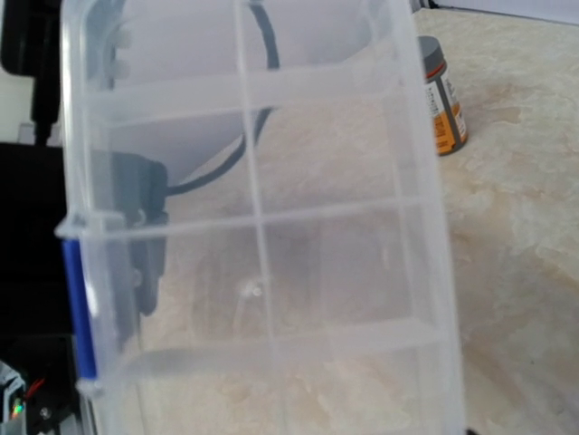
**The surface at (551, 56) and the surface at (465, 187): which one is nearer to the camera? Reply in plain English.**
Between the surface at (465, 187) and the surface at (551, 56), the nearer to the camera turns out to be the surface at (465, 187).

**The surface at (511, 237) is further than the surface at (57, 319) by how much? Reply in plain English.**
The range offset of the surface at (511, 237) beyond the surface at (57, 319) is 19.3 centimetres.

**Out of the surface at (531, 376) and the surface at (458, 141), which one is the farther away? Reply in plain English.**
Between the surface at (531, 376) and the surface at (458, 141), the object deeper in the scene is the surface at (458, 141).

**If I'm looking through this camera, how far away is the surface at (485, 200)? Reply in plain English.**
Along the camera's viewing axis, the surface at (485, 200) is 37.8 centimetres out.

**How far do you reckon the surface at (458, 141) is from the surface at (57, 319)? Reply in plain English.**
As the crow flies, the surface at (458, 141) to the surface at (57, 319) is 39.4 centimetres.

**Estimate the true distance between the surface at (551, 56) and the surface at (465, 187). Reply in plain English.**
A string stretched from the surface at (551, 56) to the surface at (465, 187) would measure 22.8 centimetres.

